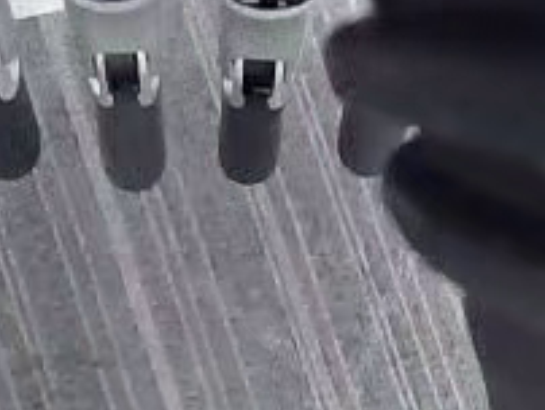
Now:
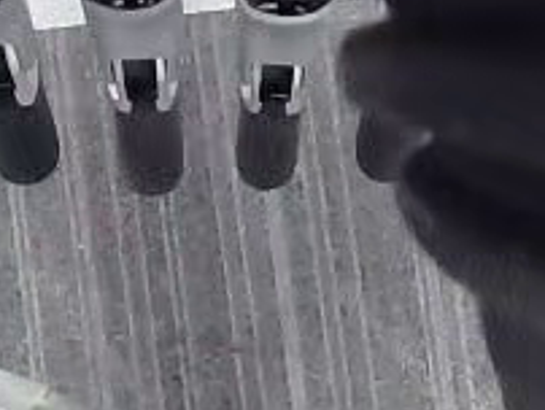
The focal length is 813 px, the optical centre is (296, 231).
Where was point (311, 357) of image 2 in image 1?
[177, 356]
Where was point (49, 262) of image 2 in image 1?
out of view
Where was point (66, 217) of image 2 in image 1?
out of view
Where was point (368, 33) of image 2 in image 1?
on the gripper
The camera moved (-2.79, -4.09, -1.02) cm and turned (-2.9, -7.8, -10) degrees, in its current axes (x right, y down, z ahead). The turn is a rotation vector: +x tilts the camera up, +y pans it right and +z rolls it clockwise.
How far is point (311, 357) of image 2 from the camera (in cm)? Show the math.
In image 1: (177, 356)
Lens distortion: small
Corrected for the turn = (177, 356) rotated by (2.9, 7.8, 10) degrees = (272, 301)
Shift in y = 301 - 357 = -56 px
Pixels from centre = 301 - 231 = 70 px
Depth = (focal length × move down - pixels from centre × move ahead) / shift = (813 × (-4.09) - 70 × (-1.02)) / (-56) = (-3325.17 - (-71.4)) / (-56) = -3253.77 / (-56) = 58.1 cm
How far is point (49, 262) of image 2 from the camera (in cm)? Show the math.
In image 1: out of view, so can't triangulate
Estimated depth ≈ 57.3 cm
